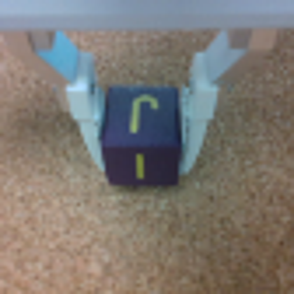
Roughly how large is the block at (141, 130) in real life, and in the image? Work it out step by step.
Real size ~ 5.1 cm
Edge pixels: (141, 89), (141, 183)
Size in pixels = 183 - 89 = 94 px
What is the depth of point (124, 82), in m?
0.255
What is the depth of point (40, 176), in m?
0.225
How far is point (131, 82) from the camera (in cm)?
25.4
